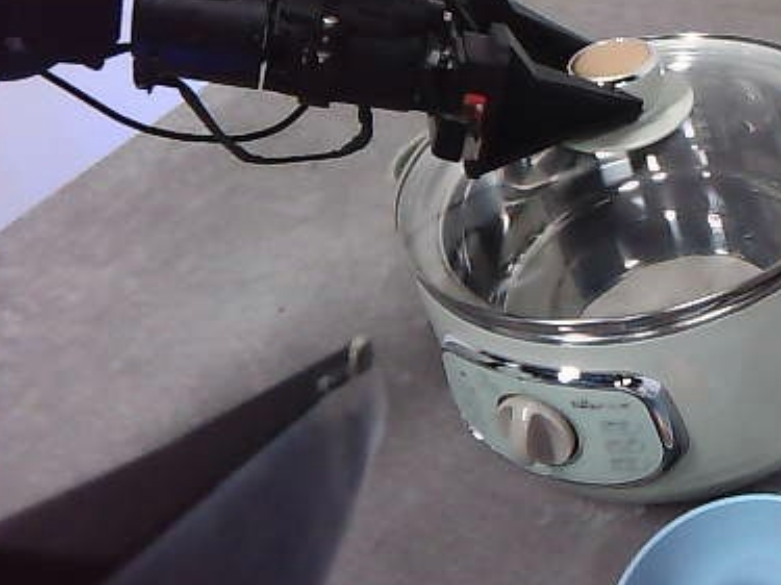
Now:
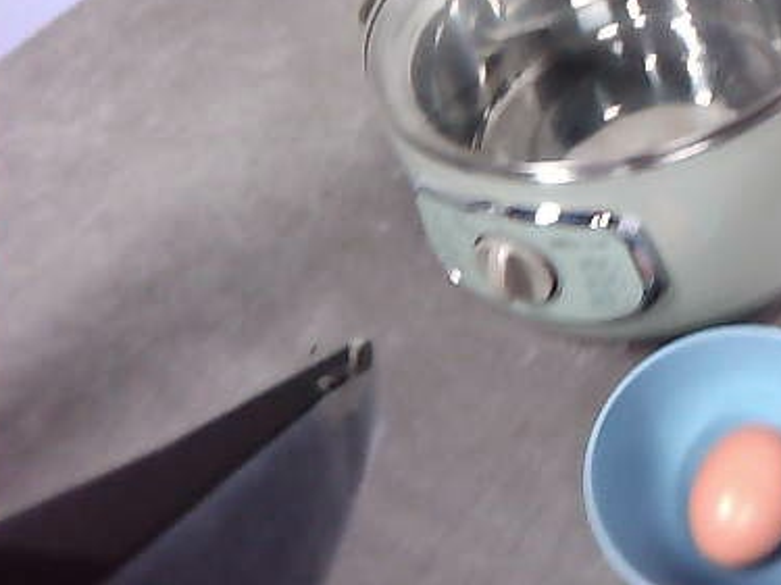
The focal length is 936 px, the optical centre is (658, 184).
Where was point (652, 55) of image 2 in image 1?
[673, 208]
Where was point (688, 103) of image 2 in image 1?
[707, 255]
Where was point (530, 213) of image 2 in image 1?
[552, 373]
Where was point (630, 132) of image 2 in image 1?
[649, 283]
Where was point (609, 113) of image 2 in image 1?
[629, 264]
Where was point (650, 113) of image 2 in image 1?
[670, 265]
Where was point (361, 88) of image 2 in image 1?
[388, 235]
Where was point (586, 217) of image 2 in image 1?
[607, 378]
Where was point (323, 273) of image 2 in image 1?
hidden
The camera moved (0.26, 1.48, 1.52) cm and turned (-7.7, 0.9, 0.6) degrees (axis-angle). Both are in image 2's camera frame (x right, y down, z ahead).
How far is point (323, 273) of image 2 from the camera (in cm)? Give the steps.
Same point in image 1: hidden, so can't triangulate
Depth by eye ≈ 54.6 cm
